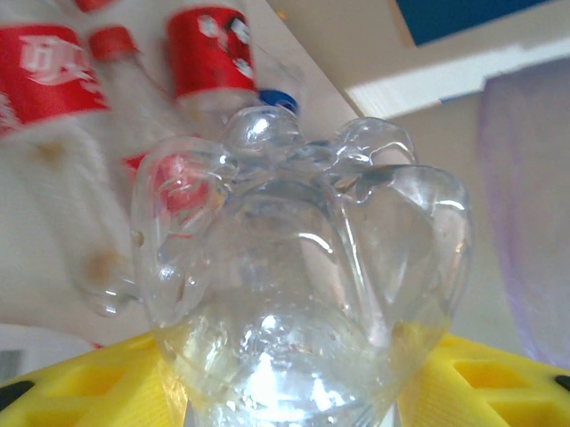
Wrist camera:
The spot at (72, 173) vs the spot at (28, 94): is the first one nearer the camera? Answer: No
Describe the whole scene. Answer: A yellow gripper holds a clear plastic bottle with its lobed base toward the camera. Behind it, on the left, more clear bottles with red labels lie on a pale surface. A translucent, purplish sheet-like object is at the right, and a dark blue patch is near the top.
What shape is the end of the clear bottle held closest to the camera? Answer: It has rounded, petal-like lobes spreading out from the middle.
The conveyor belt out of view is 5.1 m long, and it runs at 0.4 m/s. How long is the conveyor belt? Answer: The conveyor belt is 5.1 m long.
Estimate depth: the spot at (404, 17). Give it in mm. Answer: 444 mm
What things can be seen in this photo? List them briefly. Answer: Clear plastic bottles, red labels and caps, yellow gripper fingers.
